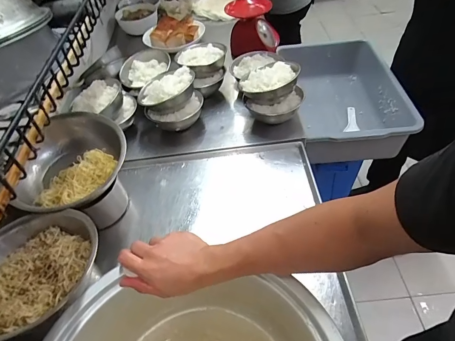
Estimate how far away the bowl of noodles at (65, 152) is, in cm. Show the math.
Edge pixels: (99, 114), (47, 212)
Physical span: about 24.3 cm
Span in pixels = sqrt((99 - 47)^2 + (212 - 114)^2) = 111 px
Focal length: about 310 px
Distance from the camera = focal length * physical span / span in pixels = 310 * 24.3 / 111 = 67.9 cm
